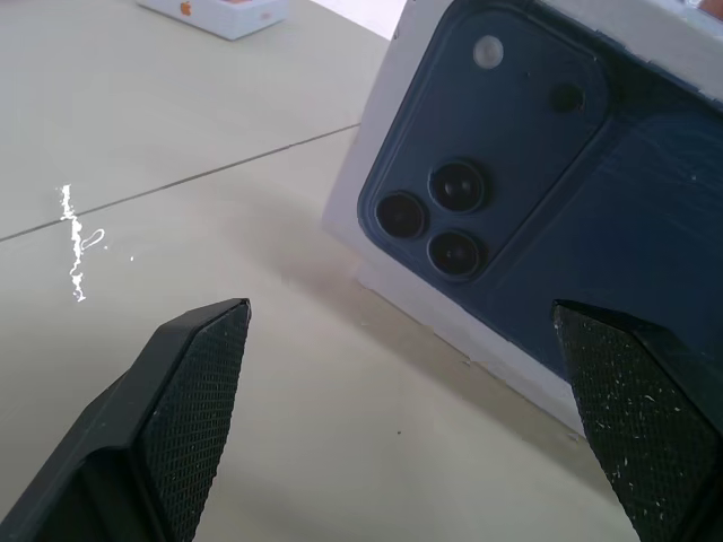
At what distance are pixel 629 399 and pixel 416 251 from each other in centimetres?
10.8

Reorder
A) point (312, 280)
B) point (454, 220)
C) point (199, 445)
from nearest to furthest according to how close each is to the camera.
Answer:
point (199, 445) < point (454, 220) < point (312, 280)

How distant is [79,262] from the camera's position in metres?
0.171

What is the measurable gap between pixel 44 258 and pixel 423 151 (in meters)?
0.146

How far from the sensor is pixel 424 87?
13.6 centimetres

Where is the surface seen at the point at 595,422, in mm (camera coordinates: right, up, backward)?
(44, -28, -84)

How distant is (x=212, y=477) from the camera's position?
79 mm

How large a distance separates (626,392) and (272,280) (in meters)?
0.147

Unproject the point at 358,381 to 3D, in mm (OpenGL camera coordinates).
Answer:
(-1, -40, -167)

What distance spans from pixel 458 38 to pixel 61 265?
160mm

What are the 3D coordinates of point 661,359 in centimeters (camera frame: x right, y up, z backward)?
(4.6, -1.3, -6.8)

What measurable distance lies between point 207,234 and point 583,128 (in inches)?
6.20

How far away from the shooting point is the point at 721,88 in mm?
102

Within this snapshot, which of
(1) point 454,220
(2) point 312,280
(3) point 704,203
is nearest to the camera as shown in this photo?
(3) point 704,203

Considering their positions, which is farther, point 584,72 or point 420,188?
point 420,188

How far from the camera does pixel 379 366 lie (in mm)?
176

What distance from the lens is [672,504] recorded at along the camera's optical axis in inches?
2.47

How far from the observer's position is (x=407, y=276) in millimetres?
187

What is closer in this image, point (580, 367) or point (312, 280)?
point (580, 367)

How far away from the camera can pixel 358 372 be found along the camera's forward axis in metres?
0.171

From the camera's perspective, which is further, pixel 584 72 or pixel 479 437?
pixel 479 437

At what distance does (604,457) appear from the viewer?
0.080m

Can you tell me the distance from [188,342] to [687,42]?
0.410 ft
